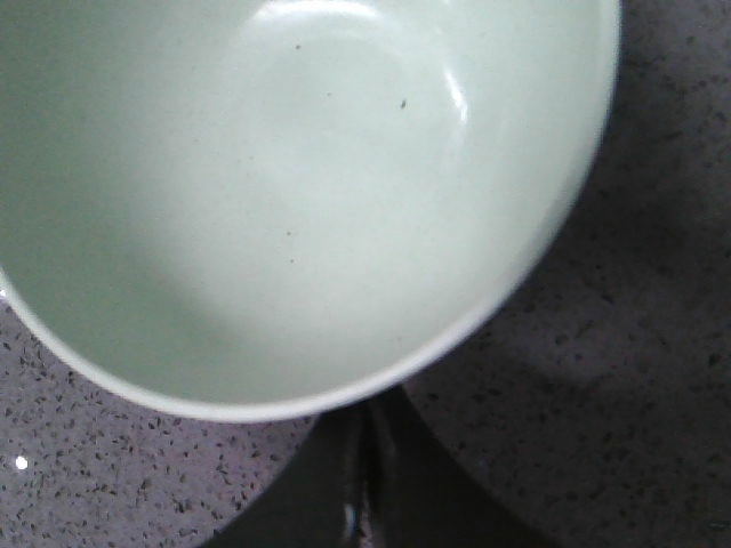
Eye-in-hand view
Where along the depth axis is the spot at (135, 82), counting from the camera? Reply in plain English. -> It's 14.5 centimeters away.
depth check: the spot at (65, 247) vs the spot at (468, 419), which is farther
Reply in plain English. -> The spot at (468, 419) is further.
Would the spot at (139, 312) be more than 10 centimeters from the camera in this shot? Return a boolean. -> True
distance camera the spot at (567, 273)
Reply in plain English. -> Roughly 14.0 centimeters from the viewpoint.
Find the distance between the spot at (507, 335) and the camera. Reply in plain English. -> Somewhere near 14.2 centimeters.
